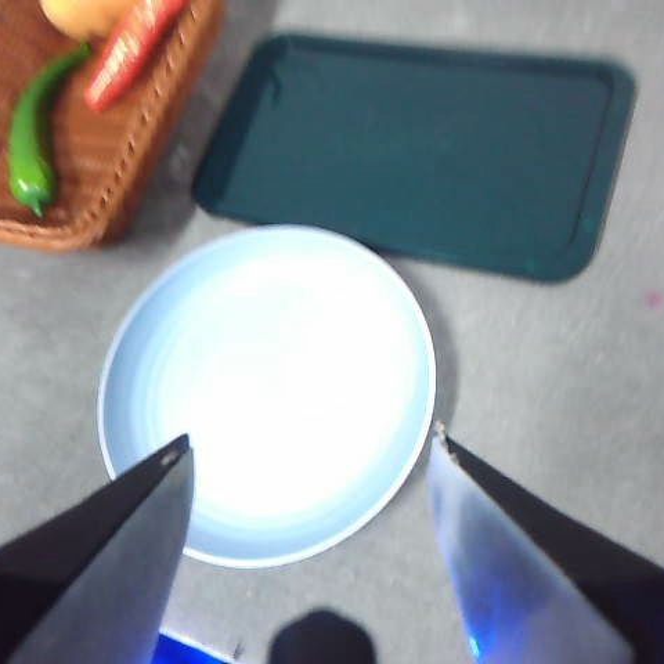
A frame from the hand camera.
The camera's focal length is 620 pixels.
Q: Considering only up and down in the image, which one takes the gripper toward the pepper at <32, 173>? Return JSON.
A: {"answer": "up"}
Q: For the gripper to line itself up with the pepper, does it need to move left or right? Return JSON.
A: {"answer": "left"}
Q: Imagine someone sliding the plate at <278, 346> over to the pepper. Right or left, in the image? Return JSON.
A: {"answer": "left"}
Q: Would going 50 centimetres forward take the gripper's fingertips beyond the plate at <278, 346>? Return JSON.
A: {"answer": true}
Q: On the screen, which way vertically is the pepper from the plate at <278, 346>? Up or down? Return JSON.
A: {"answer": "up"}
